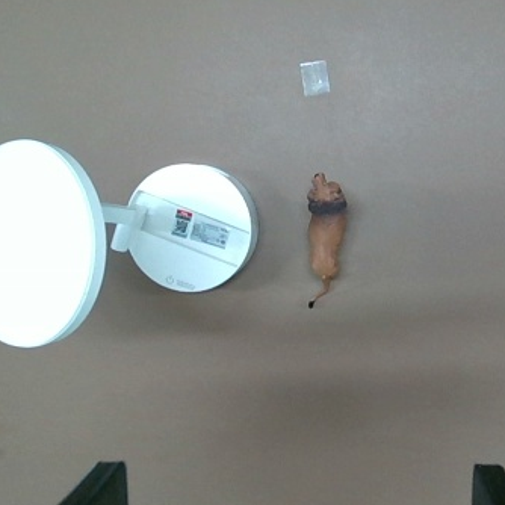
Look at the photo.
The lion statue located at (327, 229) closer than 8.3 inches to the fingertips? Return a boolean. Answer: False
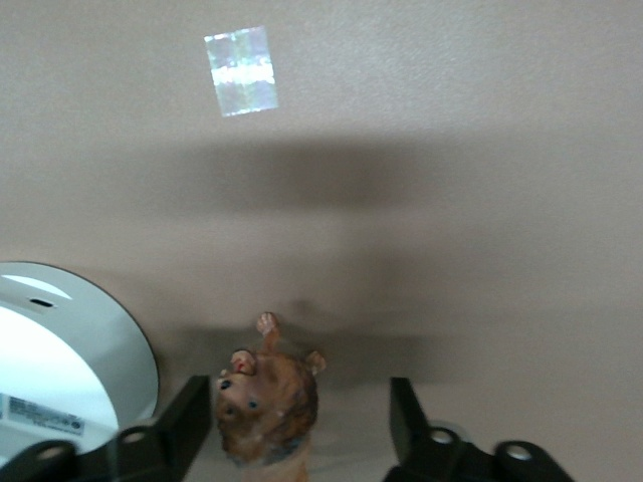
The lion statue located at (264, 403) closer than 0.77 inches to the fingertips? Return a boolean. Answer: False
